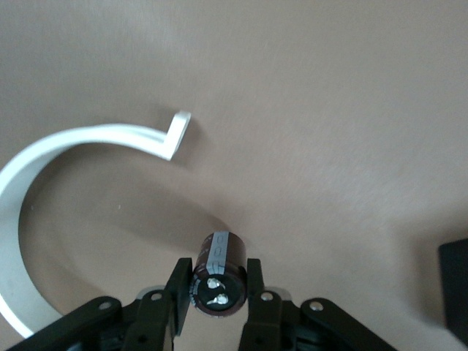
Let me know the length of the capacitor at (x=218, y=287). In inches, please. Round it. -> Somewhere around 2 inches.
